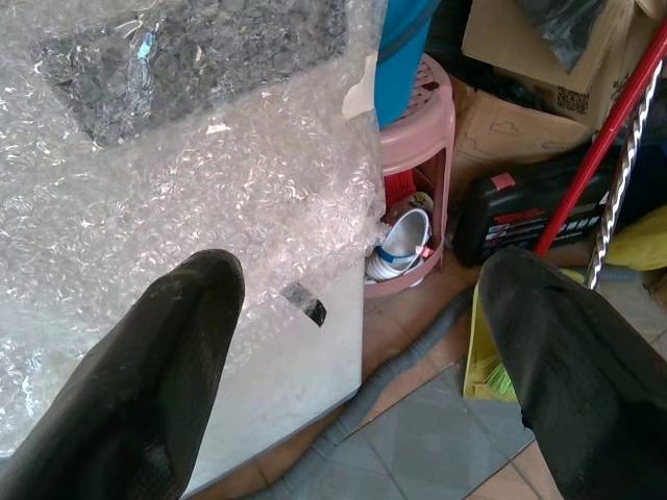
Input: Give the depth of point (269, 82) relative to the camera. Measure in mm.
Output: Approximately 210 mm.
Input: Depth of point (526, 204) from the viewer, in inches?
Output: Approximately 32.8 in.
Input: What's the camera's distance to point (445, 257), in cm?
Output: Approximately 98.0 cm.
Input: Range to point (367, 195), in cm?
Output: Approximately 28.7 cm.
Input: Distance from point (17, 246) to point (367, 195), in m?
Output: Approximately 0.194 m.
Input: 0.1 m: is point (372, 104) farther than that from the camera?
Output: Yes.
